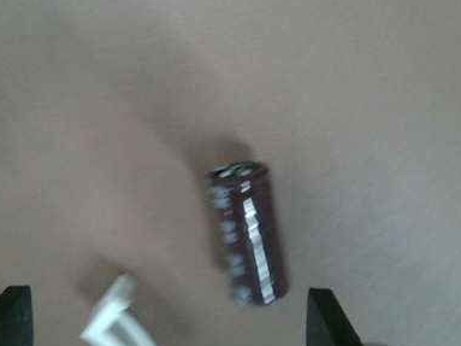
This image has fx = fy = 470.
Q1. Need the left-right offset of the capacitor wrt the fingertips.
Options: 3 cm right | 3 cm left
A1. 3 cm right

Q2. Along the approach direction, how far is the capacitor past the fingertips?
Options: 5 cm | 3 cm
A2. 5 cm

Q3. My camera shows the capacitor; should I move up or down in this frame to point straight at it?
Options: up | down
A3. up

